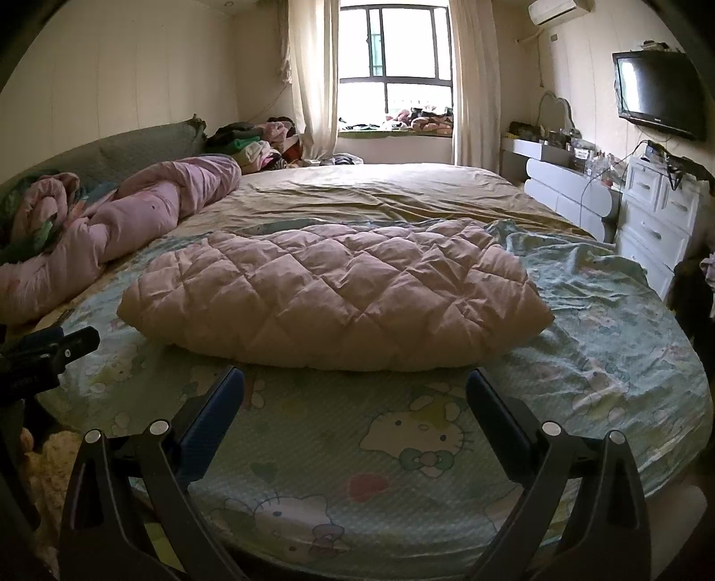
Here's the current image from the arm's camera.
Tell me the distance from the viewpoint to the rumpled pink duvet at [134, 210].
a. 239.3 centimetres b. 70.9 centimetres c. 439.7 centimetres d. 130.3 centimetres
b. 70.9 centimetres

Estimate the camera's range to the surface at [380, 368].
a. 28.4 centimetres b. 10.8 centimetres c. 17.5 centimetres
a. 28.4 centimetres

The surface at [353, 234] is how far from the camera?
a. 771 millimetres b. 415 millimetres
b. 415 millimetres

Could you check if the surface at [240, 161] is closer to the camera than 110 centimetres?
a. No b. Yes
a. No

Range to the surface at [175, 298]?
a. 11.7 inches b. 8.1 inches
a. 11.7 inches

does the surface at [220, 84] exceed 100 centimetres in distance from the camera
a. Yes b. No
a. Yes

